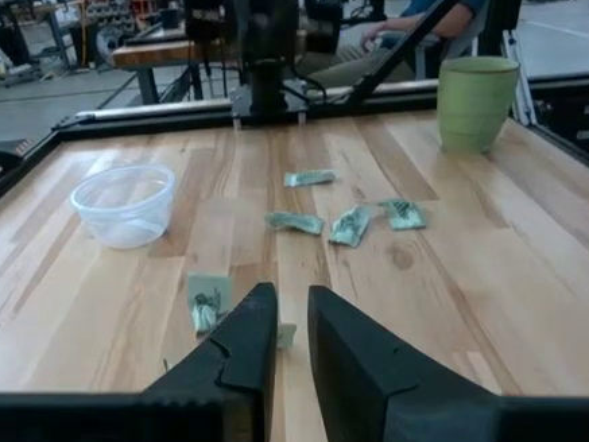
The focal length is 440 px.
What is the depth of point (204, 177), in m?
0.56
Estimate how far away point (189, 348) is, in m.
0.31
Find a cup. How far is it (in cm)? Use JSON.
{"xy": [476, 78], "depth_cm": 50.2}
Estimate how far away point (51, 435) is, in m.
0.04
